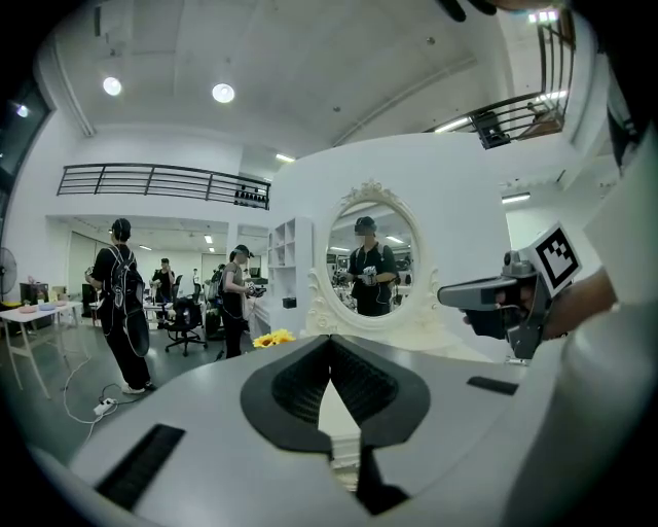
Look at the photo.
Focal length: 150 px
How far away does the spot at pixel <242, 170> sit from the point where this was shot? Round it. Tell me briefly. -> The depth of the spot at pixel <242, 170> is 347 cm.
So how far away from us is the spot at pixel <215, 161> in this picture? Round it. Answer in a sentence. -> From where the picture was taken, the spot at pixel <215, 161> is about 286 cm away.
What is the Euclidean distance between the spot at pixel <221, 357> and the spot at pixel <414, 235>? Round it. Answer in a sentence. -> The straight-line distance between the spot at pixel <221, 357> and the spot at pixel <414, 235> is 251 cm.
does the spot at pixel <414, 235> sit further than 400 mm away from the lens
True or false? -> True
